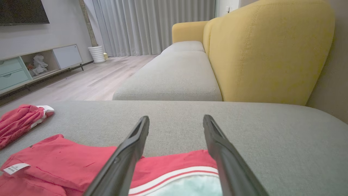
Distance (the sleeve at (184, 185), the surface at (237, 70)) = 18.8 inches
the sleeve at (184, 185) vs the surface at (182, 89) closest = the sleeve at (184, 185)
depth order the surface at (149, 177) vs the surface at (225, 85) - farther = the surface at (225, 85)
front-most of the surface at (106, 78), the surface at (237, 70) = the surface at (237, 70)
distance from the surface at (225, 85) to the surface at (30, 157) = 26.9 inches
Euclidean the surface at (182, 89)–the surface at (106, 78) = 72.4 inches
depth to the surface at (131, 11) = 129.5 inches
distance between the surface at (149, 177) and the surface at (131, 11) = 162.9 inches
